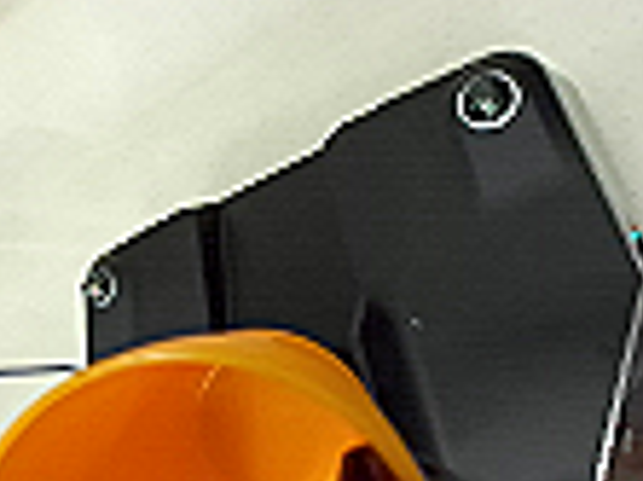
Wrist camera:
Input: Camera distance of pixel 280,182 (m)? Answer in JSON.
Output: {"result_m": 0.657}
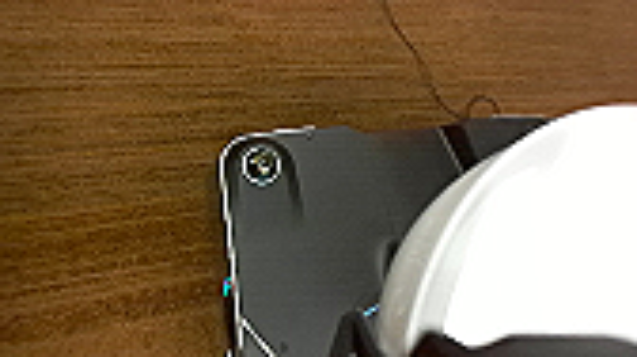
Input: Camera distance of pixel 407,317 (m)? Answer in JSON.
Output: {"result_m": 0.149}
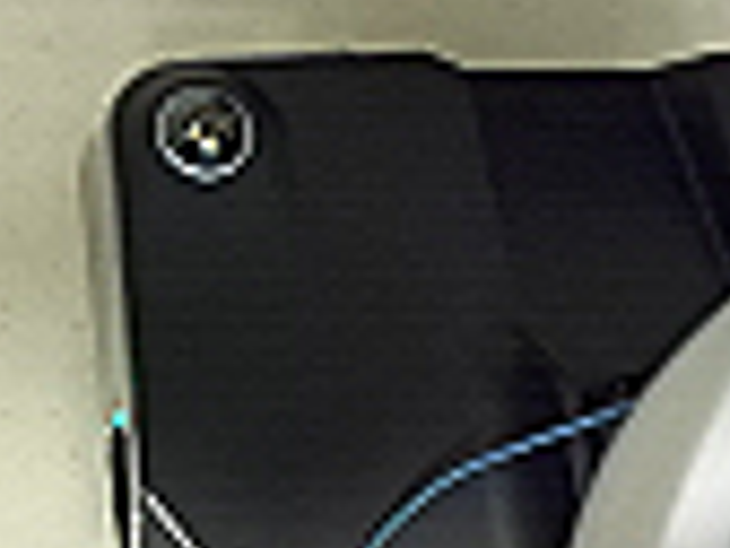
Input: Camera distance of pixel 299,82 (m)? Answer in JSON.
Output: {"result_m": 0.495}
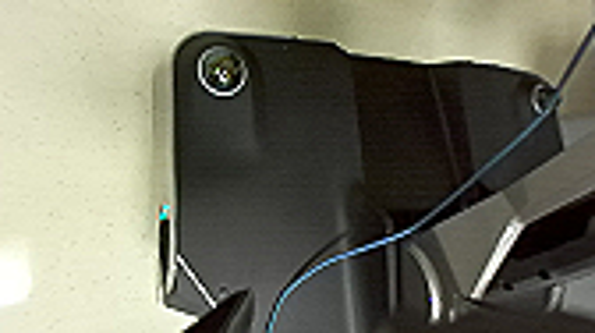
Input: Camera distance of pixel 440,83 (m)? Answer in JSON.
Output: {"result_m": 0.527}
